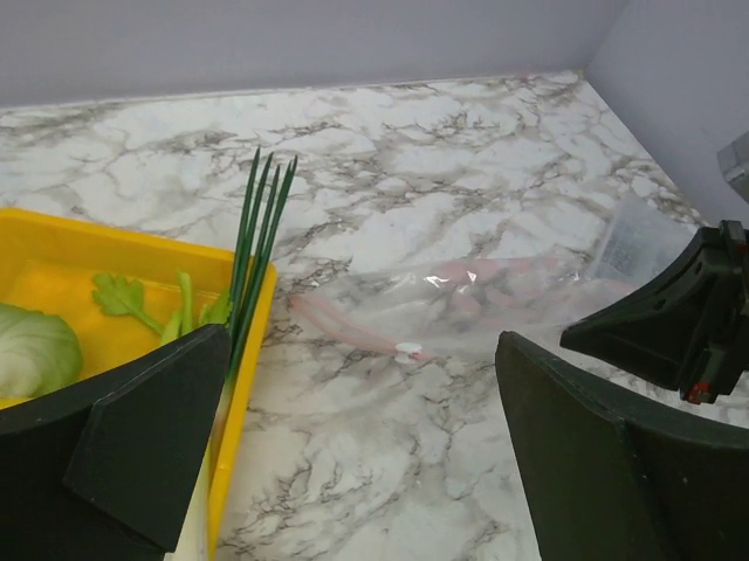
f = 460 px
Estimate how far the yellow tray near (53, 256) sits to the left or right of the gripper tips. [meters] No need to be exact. left 0.30
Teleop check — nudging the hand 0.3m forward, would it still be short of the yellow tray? No
